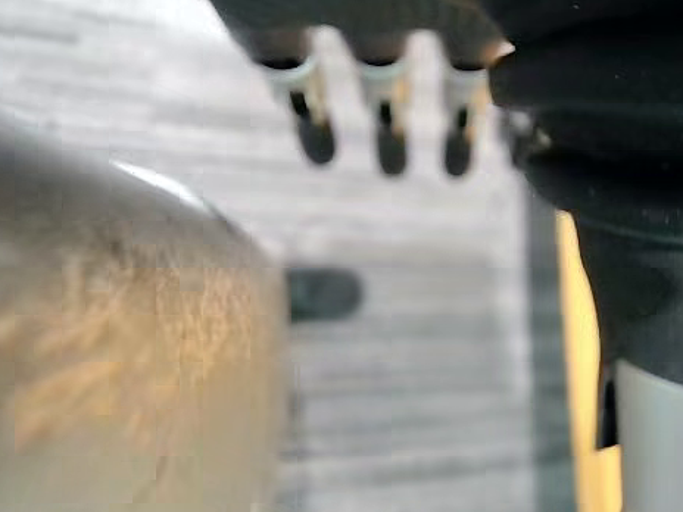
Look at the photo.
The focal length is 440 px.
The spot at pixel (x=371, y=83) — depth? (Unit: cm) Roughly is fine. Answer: about 14 centimeters
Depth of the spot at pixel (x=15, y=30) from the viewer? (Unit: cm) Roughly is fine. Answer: about 54 centimeters
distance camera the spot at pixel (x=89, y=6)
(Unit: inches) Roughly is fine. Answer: about 22 inches
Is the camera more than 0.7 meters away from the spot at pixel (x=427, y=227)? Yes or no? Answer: no
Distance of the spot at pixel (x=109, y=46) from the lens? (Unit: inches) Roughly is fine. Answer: about 22 inches
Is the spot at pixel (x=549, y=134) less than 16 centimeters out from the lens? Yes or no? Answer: yes
